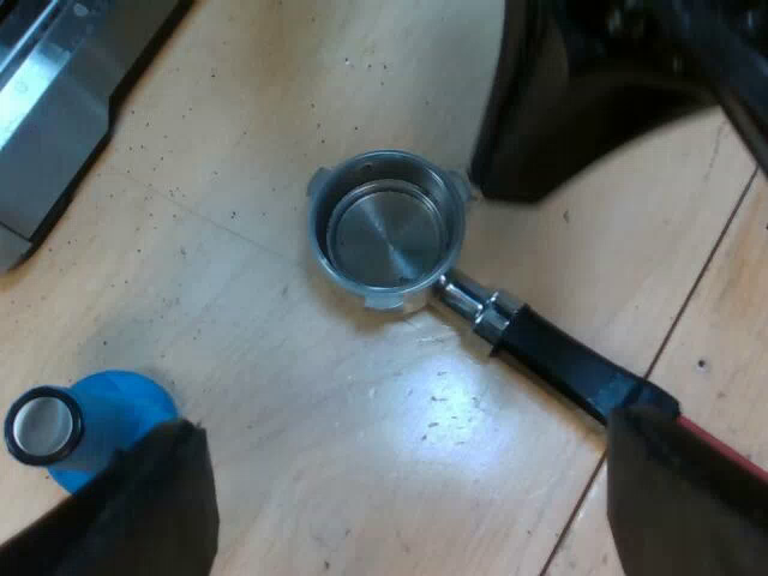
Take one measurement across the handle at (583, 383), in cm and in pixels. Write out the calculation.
Physical span ≈ 2.1 cm
Edge pixels: (572, 401), (601, 356)
Span in the image = √((601 - 572)² + (401 - 356)²) = 54 px
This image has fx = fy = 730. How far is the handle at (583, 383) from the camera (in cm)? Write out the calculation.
Depth = focal length × physical span / span in the image = 730 × 2.1 / 54 = 28.4 cm
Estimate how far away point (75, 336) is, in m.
0.295
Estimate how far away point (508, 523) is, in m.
0.286
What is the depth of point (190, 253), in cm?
30.4
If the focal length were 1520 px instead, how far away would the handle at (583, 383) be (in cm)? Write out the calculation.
Depth = focal length × physical span / span in the image = 1520 × 2.1 / 54 = 59.1 cm
